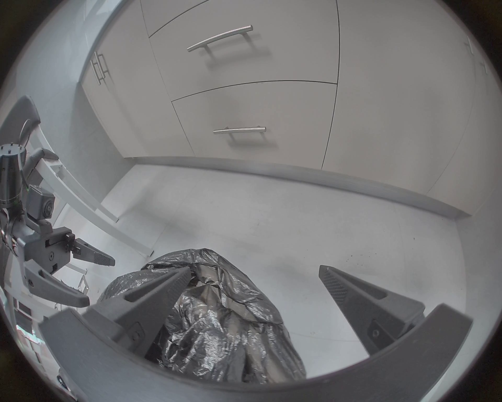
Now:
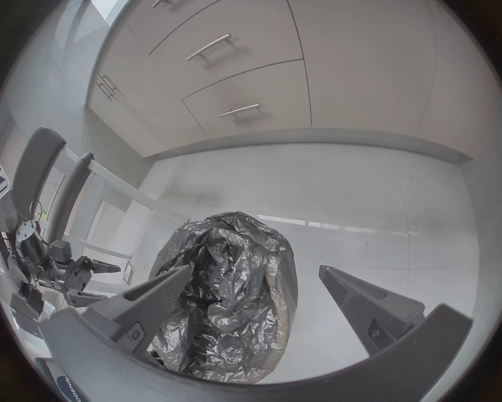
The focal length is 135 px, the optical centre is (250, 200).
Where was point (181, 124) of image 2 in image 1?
[167, 131]
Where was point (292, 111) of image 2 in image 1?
[304, 145]
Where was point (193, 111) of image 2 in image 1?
[183, 119]
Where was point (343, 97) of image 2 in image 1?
[369, 143]
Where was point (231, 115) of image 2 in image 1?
[227, 133]
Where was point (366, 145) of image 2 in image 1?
[372, 196]
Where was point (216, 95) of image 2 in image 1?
[214, 105]
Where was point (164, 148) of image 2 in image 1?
[145, 153]
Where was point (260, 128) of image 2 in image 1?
[259, 158]
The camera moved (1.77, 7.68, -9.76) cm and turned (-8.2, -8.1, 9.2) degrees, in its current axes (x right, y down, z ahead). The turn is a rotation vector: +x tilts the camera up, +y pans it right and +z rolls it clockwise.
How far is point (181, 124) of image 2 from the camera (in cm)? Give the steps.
In image 1: (167, 131)
Lens distortion: too large to triangulate
Estimated depth ~ 53.5 cm
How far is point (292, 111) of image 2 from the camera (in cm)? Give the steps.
In image 1: (304, 145)
Lens distortion: too large to triangulate
Estimated depth ~ 36.2 cm
